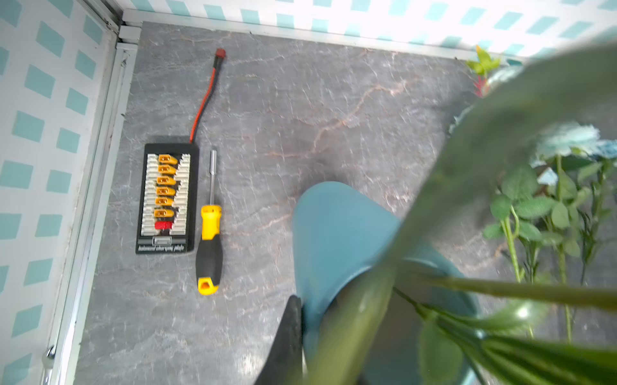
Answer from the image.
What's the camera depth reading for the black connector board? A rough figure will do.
29 cm
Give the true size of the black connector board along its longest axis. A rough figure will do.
14 cm
